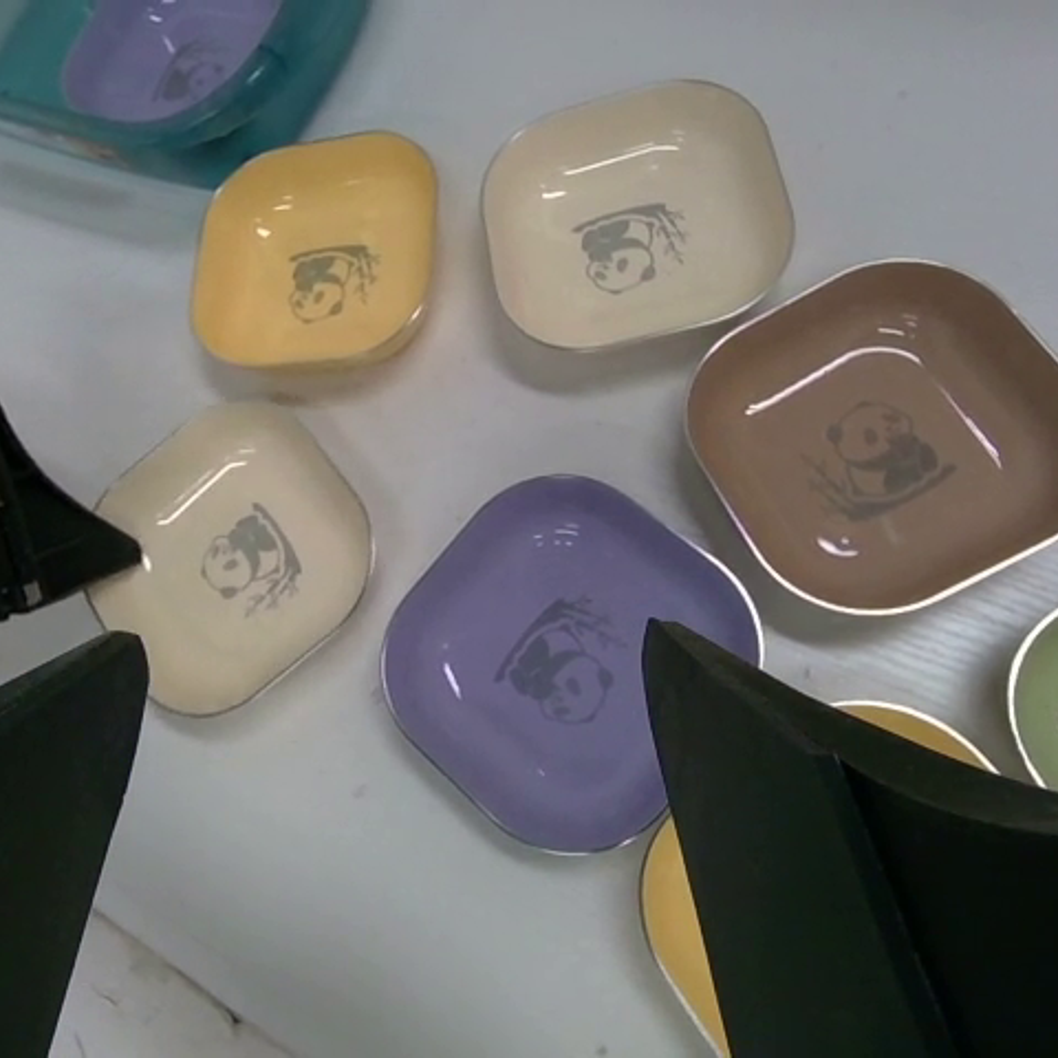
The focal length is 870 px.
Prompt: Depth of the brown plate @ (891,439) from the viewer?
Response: 386 mm

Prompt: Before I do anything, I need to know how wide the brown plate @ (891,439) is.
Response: 141 mm

